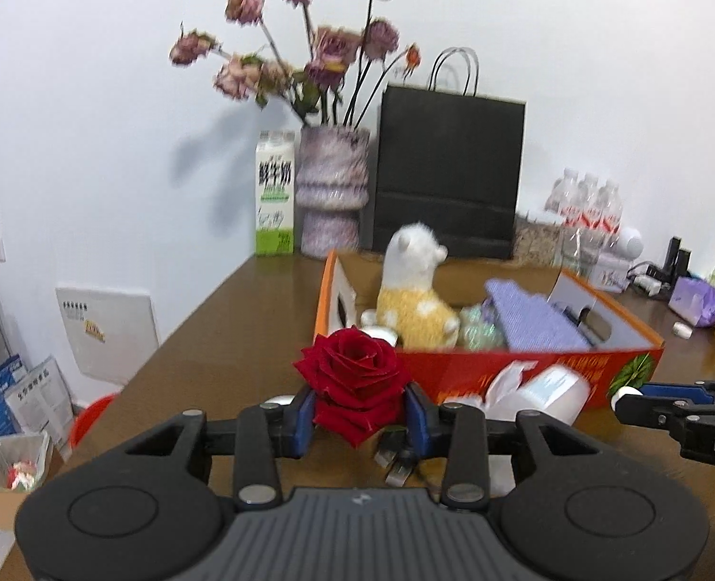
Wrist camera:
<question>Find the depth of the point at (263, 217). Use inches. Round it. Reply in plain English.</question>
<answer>About 25 in from the camera.</answer>
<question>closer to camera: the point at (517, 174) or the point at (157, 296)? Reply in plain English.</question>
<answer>The point at (517, 174) is closer.</answer>
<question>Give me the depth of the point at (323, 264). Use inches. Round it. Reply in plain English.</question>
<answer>I'd say 25 in.</answer>
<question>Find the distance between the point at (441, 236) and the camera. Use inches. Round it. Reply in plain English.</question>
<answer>Roughly 25 in.</answer>
